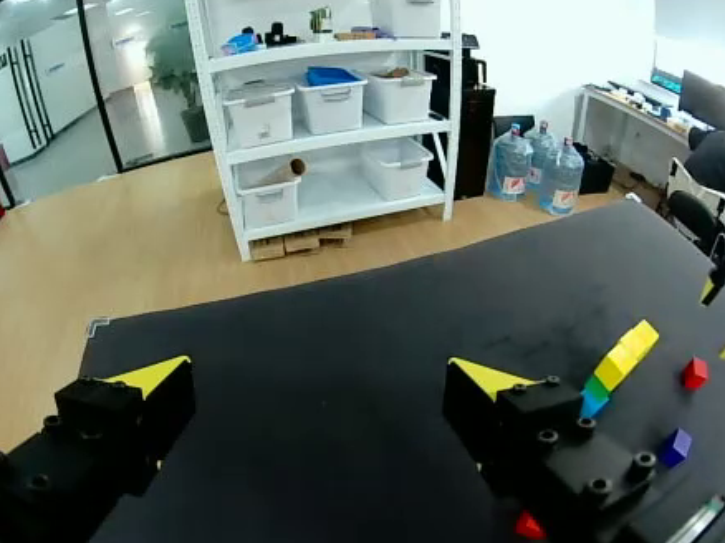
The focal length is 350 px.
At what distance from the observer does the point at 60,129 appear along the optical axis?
2.004 metres

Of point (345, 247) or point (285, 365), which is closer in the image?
point (285, 365)

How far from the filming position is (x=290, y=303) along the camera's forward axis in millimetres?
459

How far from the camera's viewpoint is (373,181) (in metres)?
1.794

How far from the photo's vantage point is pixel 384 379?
1.229ft

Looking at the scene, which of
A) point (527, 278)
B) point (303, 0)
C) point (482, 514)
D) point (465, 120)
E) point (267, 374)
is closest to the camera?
point (482, 514)

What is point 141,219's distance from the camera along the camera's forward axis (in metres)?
1.920

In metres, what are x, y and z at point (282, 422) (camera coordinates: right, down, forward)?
(-0.078, 0.159, 0.331)

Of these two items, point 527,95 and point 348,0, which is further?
point 527,95

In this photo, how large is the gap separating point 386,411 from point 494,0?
2259 mm

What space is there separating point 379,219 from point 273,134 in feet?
2.542

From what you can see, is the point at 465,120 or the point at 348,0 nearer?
the point at 348,0

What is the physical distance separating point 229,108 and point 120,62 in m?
1.848

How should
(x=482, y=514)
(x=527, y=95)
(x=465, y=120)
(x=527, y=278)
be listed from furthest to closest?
(x=527, y=95)
(x=465, y=120)
(x=527, y=278)
(x=482, y=514)

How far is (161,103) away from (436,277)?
2.837 meters

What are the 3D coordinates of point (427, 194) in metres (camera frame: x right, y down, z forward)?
(0.349, -0.397, 1.782)

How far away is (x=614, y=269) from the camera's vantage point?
499 millimetres

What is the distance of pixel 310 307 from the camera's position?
1.496 ft

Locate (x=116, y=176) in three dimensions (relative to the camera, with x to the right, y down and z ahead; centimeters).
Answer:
(-215.8, -80.6, 243.7)

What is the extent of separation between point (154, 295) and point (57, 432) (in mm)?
1647

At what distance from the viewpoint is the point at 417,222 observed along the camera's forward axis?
6.102 feet

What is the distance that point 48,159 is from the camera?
6.888ft

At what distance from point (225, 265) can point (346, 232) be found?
0.622m
